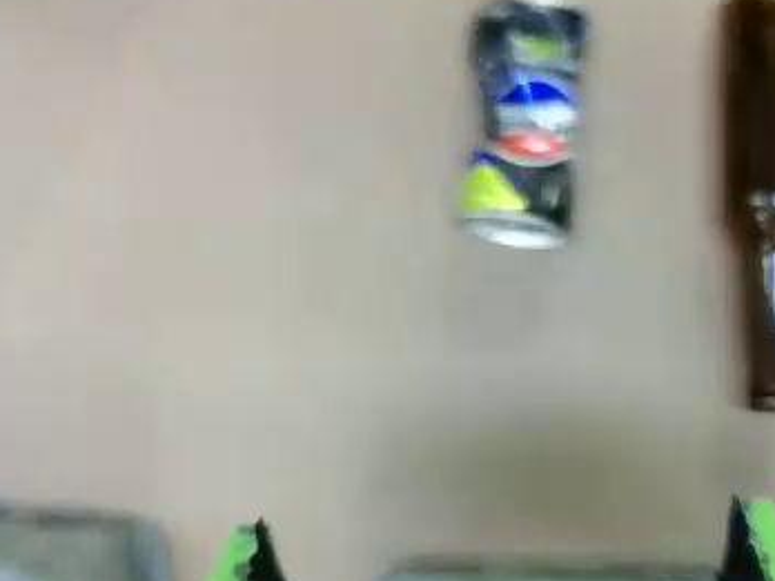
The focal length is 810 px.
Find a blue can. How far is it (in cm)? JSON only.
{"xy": [524, 123], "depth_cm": 33.8}
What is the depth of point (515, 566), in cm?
37.0
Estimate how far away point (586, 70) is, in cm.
37.3
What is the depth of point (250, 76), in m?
0.379
